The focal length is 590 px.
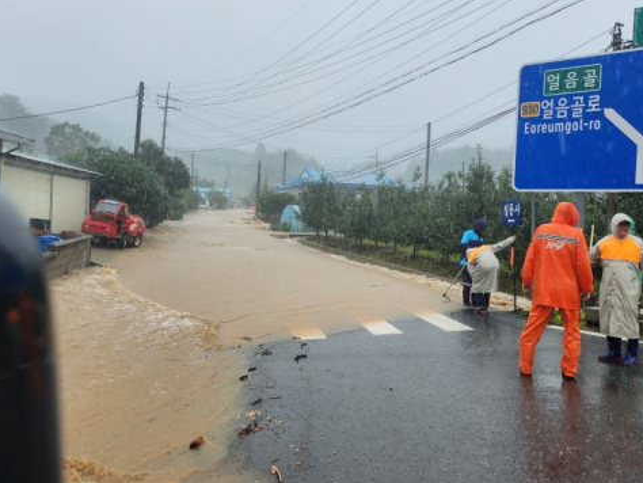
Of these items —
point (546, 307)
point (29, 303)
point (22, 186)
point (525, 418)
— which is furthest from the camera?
point (22, 186)

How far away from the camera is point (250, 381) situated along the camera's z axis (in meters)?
6.14

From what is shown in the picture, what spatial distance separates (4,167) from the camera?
1663 cm

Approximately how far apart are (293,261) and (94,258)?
6.27 meters

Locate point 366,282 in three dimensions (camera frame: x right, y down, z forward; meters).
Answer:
(1.14, 1.03, 14.62)

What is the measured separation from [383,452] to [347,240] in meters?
24.6

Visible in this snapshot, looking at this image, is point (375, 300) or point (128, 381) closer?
point (128, 381)

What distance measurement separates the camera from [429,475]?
378 centimetres

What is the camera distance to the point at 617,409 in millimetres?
5086

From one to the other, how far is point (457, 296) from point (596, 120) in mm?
4873

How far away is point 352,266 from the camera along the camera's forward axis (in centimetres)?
1894

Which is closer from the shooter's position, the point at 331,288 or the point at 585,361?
the point at 585,361

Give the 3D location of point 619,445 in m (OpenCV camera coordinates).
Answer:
(2.19, 1.50, 4.26)

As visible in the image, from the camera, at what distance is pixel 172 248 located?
75.7ft

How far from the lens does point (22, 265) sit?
0.71 meters

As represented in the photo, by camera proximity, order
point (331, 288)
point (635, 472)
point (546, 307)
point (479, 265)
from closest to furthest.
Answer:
point (635, 472) < point (546, 307) < point (479, 265) < point (331, 288)

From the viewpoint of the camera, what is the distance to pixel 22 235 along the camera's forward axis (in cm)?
73

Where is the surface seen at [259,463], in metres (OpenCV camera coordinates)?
(-0.42, 1.53, 4.09)

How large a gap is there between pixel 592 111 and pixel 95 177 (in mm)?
22185

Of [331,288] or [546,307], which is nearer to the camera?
[546,307]

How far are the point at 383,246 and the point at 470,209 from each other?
9.93 m

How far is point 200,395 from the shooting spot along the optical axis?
229 inches

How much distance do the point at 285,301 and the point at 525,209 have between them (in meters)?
7.43
